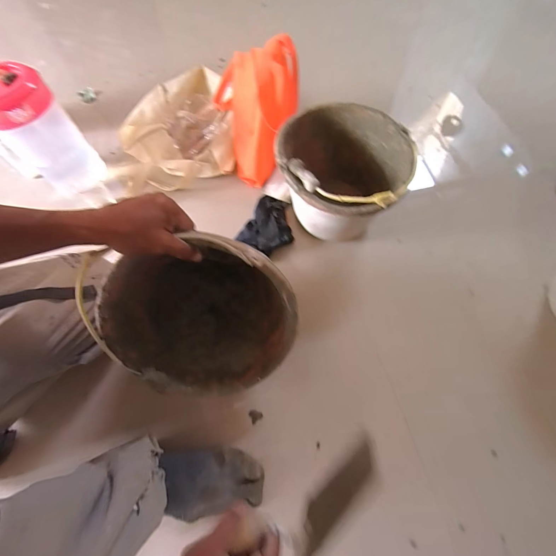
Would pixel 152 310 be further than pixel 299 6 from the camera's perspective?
No

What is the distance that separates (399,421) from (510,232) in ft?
1.598

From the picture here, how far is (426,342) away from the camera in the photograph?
612 mm

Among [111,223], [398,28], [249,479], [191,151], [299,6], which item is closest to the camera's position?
[111,223]

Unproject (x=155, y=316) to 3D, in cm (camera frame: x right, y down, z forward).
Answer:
(-21.6, 6.7, 49.4)

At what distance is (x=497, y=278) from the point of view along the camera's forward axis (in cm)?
61.3

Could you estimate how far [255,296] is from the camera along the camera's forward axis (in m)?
0.561

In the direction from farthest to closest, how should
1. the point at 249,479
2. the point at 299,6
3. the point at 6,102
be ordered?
1. the point at 299,6
2. the point at 6,102
3. the point at 249,479

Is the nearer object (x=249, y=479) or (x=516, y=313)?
(x=249, y=479)

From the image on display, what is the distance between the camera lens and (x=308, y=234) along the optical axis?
695 millimetres

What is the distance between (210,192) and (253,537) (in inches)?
28.39

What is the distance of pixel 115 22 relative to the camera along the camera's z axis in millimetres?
1286

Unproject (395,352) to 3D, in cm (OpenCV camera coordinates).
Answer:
(25.9, 16.4, 62.3)

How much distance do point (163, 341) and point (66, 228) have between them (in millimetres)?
250

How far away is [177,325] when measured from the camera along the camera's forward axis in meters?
0.510

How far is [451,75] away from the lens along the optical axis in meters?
1.784

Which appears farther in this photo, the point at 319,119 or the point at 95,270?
the point at 319,119

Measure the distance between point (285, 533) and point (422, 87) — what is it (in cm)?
233.9

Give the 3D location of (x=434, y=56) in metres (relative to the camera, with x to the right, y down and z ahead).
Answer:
(0.897, -1.275, 1.617)

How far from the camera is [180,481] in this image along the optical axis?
47.7 centimetres

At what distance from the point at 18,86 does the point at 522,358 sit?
1.169m

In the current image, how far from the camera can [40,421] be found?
555mm

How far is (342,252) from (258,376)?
359 mm
